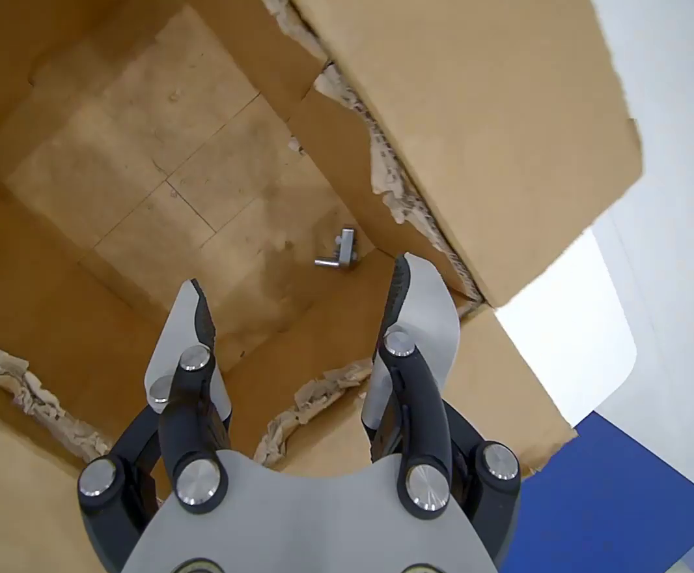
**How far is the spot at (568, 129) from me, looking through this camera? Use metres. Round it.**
approx. 0.16 metres

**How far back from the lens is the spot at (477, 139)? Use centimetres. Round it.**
approx. 15 centimetres

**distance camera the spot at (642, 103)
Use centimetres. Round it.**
approx. 117 centimetres

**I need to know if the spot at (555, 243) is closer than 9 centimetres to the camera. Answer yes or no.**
no

